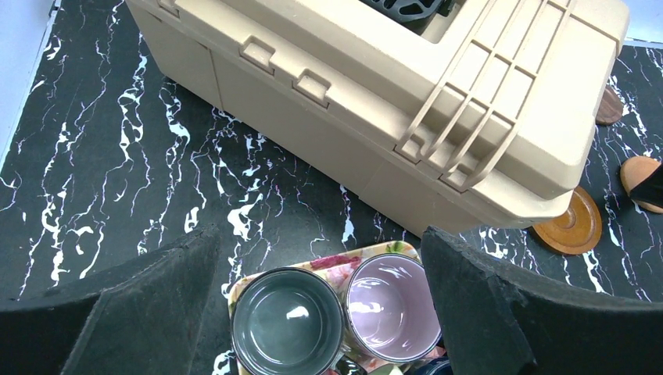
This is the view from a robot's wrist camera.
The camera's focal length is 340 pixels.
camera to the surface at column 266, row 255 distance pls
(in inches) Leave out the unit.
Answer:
14.7
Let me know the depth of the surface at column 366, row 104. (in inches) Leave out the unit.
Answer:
9.5
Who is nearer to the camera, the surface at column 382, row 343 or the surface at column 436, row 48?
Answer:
surface at column 436, row 48
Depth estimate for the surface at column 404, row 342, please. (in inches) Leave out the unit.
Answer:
11.3
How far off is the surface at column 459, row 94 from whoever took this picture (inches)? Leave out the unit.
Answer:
8.6
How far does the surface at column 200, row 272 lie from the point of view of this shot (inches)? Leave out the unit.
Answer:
4.9
